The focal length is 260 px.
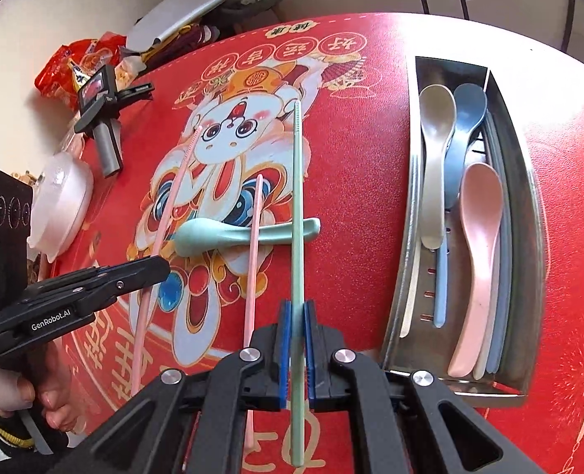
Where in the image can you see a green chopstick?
[297,213]

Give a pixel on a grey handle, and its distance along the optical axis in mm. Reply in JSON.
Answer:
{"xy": [108, 148], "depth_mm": 317}

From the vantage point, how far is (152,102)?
416mm

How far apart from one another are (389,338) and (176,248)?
0.20 m

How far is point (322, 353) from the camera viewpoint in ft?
0.28

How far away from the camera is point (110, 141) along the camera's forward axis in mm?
322

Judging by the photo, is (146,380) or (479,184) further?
(146,380)

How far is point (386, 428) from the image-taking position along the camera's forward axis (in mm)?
47

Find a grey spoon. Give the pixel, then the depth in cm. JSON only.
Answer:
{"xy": [434, 152], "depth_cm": 15.9}

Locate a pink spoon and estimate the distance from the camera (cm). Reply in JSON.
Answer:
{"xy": [480, 235], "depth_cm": 13.9}

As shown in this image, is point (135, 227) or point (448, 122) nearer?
point (448, 122)

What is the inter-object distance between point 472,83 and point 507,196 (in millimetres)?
134

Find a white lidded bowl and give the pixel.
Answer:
(62, 201)

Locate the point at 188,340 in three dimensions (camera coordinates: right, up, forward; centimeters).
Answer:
(-9.1, -9.1, 19.7)

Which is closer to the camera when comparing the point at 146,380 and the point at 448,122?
the point at 448,122

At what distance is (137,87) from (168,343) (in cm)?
42.5

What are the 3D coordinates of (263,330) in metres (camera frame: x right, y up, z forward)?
(-0.012, -0.038, 0.099)

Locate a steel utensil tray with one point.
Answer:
(522,181)

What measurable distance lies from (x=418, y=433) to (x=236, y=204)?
0.22 m

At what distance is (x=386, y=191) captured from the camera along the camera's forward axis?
0.19 meters

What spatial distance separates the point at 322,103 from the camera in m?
0.25

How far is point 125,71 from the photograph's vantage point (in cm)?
54.2

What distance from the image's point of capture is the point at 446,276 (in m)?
0.14
